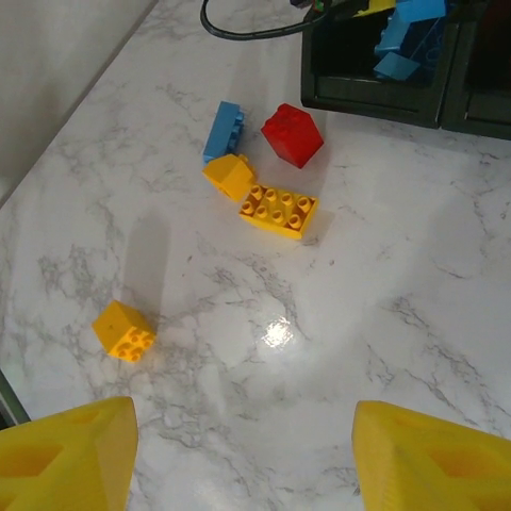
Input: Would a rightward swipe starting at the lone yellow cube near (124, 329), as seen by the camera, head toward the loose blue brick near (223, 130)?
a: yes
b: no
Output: a
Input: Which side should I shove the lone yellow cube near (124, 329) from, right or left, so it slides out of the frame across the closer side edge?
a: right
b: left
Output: a
